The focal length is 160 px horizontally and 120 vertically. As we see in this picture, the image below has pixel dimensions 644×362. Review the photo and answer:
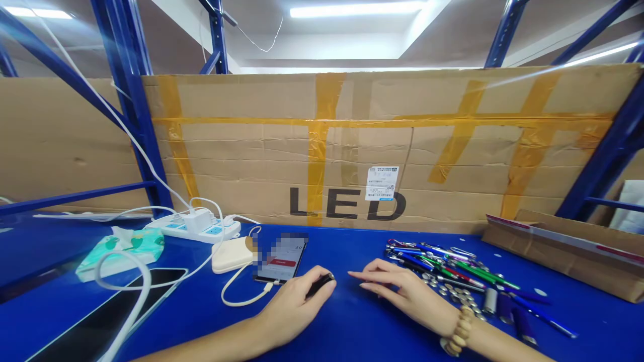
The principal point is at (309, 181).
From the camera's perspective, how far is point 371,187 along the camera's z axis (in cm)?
44.1

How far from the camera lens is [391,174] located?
1.386 ft

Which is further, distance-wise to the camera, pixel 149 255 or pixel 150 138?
pixel 150 138

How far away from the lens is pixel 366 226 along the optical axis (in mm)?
484

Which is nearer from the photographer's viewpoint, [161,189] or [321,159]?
[321,159]

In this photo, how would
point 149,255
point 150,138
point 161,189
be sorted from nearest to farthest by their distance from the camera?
point 149,255
point 150,138
point 161,189

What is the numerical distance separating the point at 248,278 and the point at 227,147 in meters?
0.40

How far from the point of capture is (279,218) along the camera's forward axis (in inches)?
19.70

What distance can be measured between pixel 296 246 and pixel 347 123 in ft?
1.36

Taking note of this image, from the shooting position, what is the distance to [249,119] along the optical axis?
40.4 centimetres

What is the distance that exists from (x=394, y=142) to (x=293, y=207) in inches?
14.18

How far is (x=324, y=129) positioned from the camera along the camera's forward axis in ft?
1.31

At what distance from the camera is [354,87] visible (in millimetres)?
373

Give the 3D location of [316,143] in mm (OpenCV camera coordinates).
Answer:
(19, -130, 407)

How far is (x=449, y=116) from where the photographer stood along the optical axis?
1.241 feet

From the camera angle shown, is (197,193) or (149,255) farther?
(197,193)

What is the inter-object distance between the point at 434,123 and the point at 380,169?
0.18 m

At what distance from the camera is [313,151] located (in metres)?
0.41

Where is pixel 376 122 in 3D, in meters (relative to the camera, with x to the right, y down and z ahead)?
(0.164, -0.191, 0.387)

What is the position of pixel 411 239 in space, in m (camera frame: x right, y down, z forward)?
(0.275, 0.206, 0.424)

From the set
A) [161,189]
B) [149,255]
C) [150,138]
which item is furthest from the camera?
[161,189]

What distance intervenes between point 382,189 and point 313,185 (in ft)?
0.63

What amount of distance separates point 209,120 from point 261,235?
0.42 metres
